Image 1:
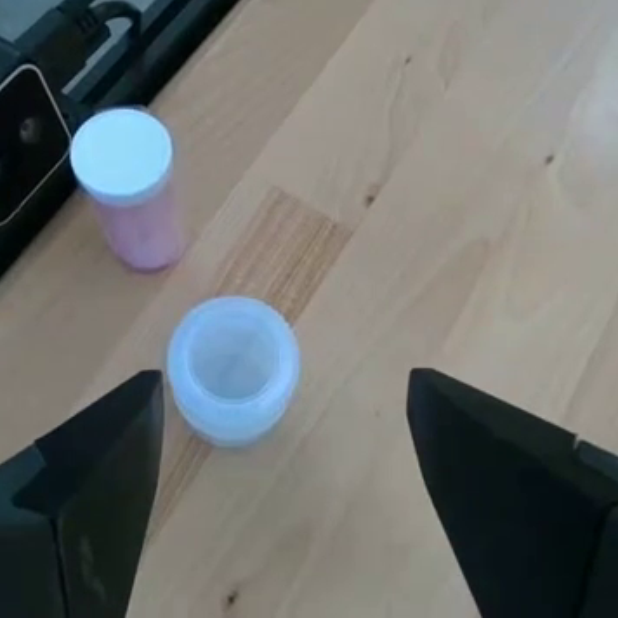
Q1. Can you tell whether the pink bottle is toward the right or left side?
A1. left

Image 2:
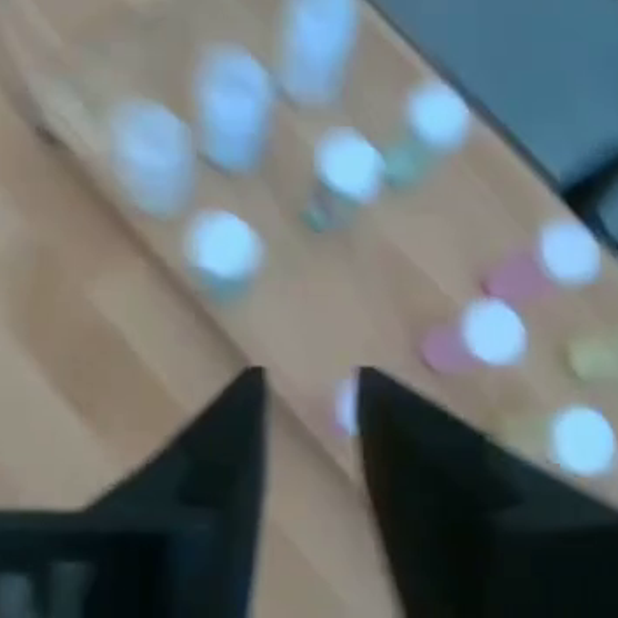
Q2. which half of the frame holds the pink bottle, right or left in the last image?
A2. right

